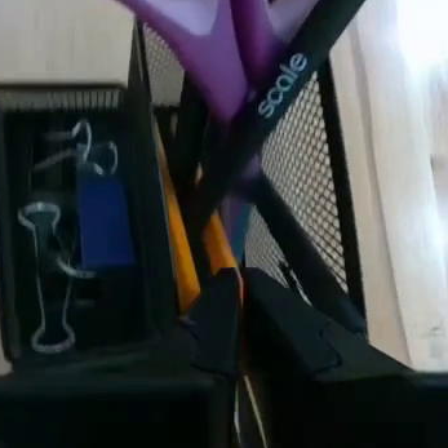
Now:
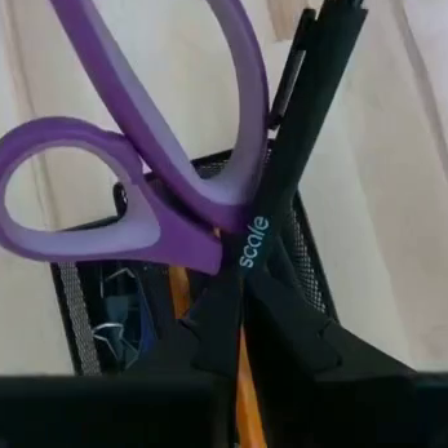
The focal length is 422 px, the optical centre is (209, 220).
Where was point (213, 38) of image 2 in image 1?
out of view
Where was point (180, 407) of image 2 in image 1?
on the gripper
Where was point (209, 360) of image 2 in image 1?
on the gripper
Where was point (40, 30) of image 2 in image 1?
out of view
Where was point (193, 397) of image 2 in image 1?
on the gripper
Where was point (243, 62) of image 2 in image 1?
out of view
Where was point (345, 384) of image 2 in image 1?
on the gripper
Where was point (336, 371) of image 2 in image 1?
on the gripper
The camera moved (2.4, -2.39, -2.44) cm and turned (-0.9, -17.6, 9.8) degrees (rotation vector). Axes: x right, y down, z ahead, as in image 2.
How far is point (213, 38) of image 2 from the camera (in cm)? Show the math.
In image 1: out of view, so can't triangulate
Estimated depth ≈ 23.3 cm
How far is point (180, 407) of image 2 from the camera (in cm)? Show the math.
In image 1: it moves with the camera, so can't triangulate
Estimated depth ≈ 3.6 cm
